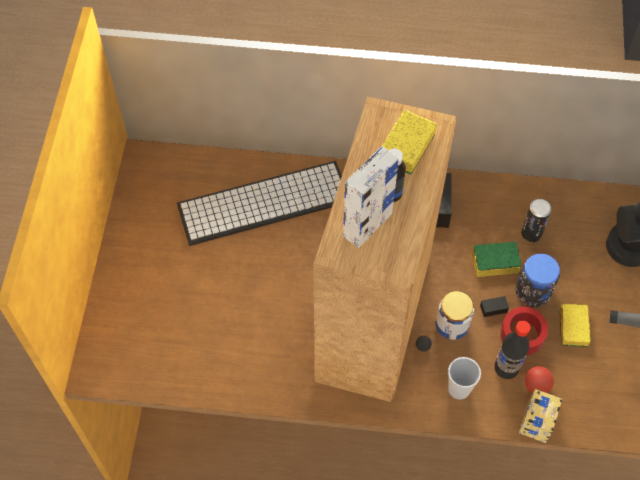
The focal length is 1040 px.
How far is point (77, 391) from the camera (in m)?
2.447
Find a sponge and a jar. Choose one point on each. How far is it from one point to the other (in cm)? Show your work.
Sponge: at (496, 259), depth ~ 257.6 cm
Jar: at (537, 280), depth ~ 245.3 cm
Gap across the image ~ 9.0 cm
Depth gap = 257.6 - 245.3 = 12.3 cm
Total distance = sqrt(gap across the image**2 + depth gap**2) = sqrt(9.0**2 + 12.3**2) = 15.2 cm
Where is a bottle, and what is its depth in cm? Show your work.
Location: (513, 352)
Edges: (502, 345), (526, 354)
Apparent size = sqrt((526 - 502)**2 + (354 - 345)**2) = 26 px
Real size ~ 5.8 cm
Distance from the camera = focal length * real size / apparent size = 1040 * 5.8 / 26 = 232.0 cm
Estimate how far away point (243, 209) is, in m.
2.677
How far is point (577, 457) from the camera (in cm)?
325.6
